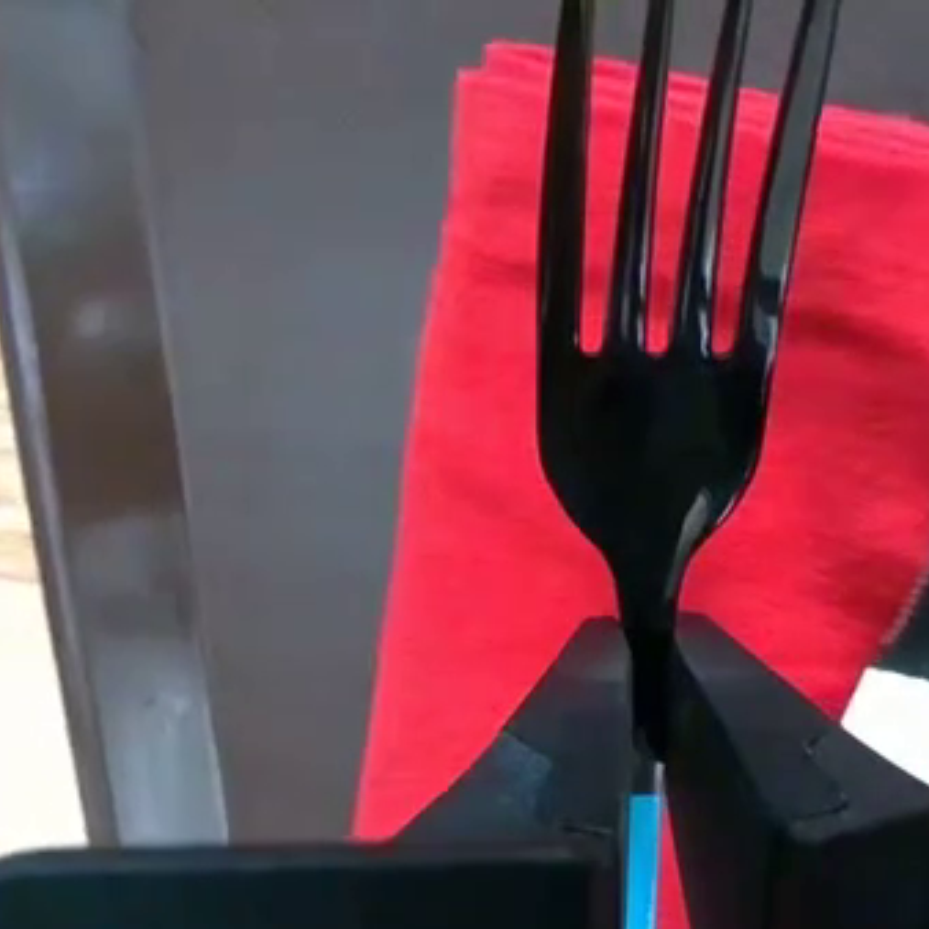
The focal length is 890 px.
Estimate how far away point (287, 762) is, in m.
0.196
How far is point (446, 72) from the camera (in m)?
0.140
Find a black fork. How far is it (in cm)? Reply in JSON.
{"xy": [650, 416], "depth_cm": 10.1}
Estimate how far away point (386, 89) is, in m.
0.146
